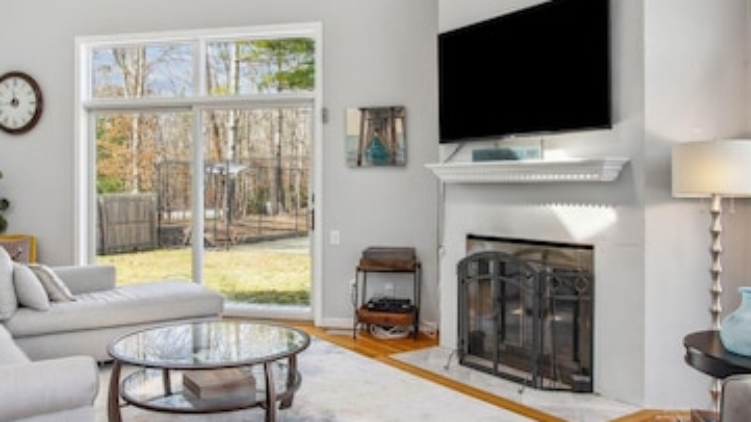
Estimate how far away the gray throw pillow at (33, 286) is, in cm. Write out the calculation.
Endpoints: (23, 263), (36, 310)
Actual size ~ 29.1 cm
Apparent size = sqrt((36 - 23)**2 + (310 - 263)**2) = 49 px
Focal length ~ 620 px
Distance from the camera = focal length * actual size / apparent size = 620 * 29.1 / 49 = 368.2 cm
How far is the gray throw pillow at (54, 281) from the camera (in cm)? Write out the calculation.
Endpoints: (35, 263), (66, 302)
Actual size ~ 31.2 cm
Apparent size = sqrt((66 - 35)**2 + (302 - 263)**2) = 50 px
Distance from the camera = focal length * actual size / apparent size = 620 * 31.2 / 50 = 386.9 cm
